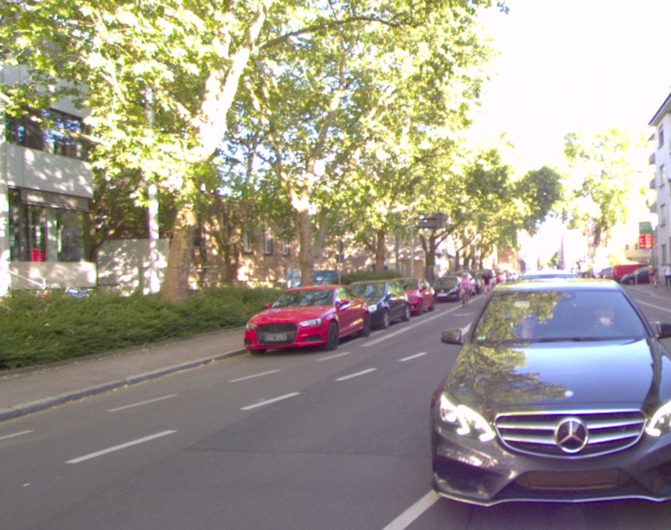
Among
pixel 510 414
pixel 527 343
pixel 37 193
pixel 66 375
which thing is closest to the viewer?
pixel 510 414

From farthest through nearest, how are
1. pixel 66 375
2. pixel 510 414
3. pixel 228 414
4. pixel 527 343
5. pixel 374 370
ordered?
pixel 66 375, pixel 374 370, pixel 228 414, pixel 527 343, pixel 510 414

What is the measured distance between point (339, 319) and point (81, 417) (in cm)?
562

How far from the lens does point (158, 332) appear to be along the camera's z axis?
15.1 m

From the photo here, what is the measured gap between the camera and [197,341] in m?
16.4

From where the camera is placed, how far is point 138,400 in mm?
10180

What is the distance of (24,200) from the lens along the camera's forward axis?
30.2m

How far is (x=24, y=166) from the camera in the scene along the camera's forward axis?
98.8ft

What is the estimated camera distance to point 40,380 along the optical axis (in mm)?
12024

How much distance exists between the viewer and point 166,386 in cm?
1128

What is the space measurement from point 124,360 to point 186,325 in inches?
95.1

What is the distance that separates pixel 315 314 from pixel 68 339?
434 cm

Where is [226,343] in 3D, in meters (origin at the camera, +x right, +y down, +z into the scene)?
(-2.33, 1.96, 16.22)

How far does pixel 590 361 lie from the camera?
4.14 meters

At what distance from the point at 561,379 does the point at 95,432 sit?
20.0ft

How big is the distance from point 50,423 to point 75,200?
25.3m

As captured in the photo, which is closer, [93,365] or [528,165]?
[93,365]

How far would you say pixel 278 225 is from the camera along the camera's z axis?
58.0 meters

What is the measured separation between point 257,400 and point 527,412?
6172mm

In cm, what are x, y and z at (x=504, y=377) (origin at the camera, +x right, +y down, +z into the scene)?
(120, 81, 399)

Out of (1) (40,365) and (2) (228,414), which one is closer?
(2) (228,414)

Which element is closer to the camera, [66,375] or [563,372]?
[563,372]

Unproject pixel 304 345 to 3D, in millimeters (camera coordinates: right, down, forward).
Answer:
(-397, 1649, 12717)
